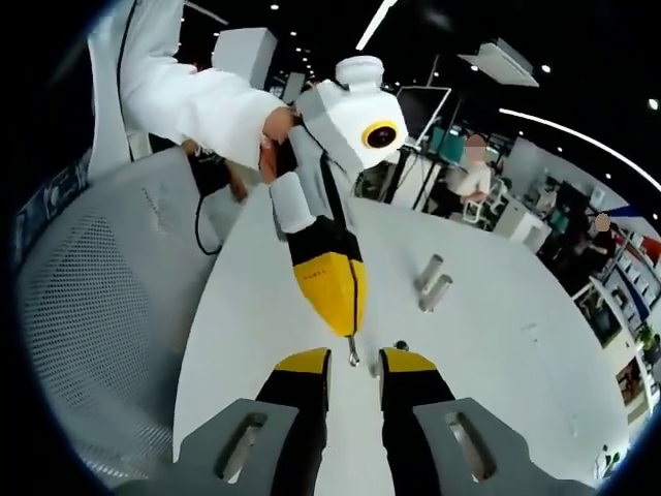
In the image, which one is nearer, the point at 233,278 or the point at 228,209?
the point at 233,278

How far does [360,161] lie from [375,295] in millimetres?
201

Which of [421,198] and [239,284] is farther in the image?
[421,198]

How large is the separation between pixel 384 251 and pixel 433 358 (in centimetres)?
21.9

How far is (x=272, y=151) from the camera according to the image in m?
0.158

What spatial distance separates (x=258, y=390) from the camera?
0.167 metres

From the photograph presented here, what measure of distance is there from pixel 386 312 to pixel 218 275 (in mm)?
234

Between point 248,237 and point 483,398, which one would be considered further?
point 248,237

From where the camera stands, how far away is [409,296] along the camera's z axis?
328mm

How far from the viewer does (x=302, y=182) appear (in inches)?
4.49

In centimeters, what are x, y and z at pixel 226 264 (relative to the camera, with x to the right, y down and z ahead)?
(-16.4, 1.5, 28.1)

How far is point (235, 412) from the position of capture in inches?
2.06

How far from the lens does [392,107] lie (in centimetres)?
12.3

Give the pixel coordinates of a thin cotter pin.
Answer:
(353, 354)

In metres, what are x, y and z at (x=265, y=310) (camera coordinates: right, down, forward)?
(-0.090, 0.068, 0.243)

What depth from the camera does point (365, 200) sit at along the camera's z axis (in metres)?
0.582

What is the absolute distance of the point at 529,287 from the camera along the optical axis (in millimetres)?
474

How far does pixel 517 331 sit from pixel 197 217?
23.33 inches
